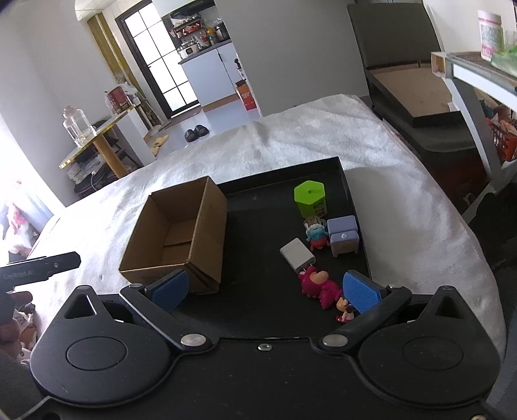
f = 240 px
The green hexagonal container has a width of 48 millimetres.
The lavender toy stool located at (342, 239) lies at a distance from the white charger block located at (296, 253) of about 70 millimetres.
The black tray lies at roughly 468 millimetres from the camera.
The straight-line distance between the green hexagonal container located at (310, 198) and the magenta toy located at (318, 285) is 137 millimetres.
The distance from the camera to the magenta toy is 284 millimetres.
